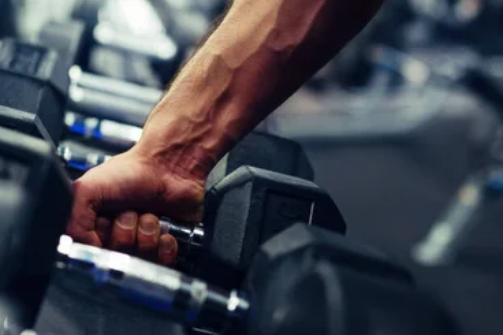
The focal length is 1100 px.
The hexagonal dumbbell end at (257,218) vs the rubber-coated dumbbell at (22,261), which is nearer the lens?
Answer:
the rubber-coated dumbbell
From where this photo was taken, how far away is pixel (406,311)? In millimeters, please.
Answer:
716 millimeters
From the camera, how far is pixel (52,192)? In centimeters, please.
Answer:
77.2 centimeters
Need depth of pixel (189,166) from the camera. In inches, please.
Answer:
41.7 inches
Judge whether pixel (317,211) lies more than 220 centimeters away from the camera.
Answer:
no
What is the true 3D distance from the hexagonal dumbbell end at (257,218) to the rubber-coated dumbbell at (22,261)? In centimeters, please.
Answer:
24.1 centimeters
